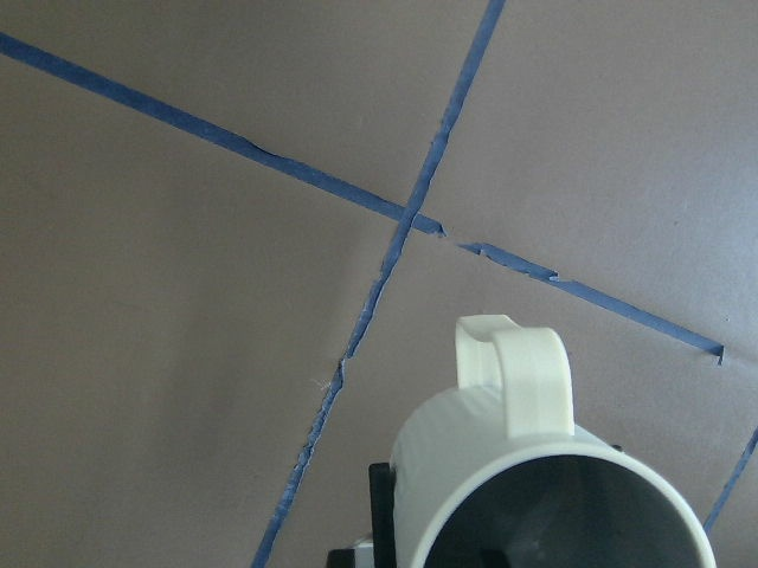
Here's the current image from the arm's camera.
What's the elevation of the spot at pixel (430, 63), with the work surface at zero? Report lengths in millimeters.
0mm
